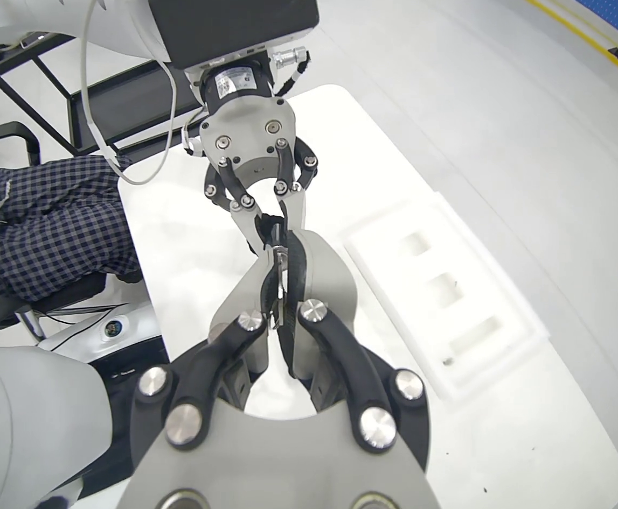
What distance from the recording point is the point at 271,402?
0.42 m

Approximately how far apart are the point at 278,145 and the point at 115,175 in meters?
0.70

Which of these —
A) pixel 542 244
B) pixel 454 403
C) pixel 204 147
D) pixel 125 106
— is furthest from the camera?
pixel 542 244

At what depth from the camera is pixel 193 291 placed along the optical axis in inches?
18.39

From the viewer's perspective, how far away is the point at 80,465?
0.30 meters

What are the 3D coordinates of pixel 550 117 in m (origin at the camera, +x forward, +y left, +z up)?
(1.431, -1.404, 0.792)

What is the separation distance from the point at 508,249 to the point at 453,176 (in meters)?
0.42

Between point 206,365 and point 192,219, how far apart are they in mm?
504

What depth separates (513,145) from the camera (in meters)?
1.35

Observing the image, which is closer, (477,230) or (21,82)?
(477,230)

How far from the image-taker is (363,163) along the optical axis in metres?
0.57

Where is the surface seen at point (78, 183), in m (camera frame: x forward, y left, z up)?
(0.609, 0.610, 0.188)

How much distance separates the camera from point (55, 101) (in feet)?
4.66

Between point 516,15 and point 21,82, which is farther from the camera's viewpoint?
point 516,15

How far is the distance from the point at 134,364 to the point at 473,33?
2680mm

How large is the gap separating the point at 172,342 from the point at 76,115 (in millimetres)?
1064

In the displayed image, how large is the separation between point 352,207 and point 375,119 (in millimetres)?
1104

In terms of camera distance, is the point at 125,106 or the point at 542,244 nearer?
the point at 125,106

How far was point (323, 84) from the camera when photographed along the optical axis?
57.94 inches

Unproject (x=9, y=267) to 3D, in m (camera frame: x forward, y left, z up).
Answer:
(0.497, 0.680, -0.031)

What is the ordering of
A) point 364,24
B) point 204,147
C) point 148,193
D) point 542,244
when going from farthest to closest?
point 364,24 > point 542,244 > point 148,193 > point 204,147

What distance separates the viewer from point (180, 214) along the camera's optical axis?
0.52m

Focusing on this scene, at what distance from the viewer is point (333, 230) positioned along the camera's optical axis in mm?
516
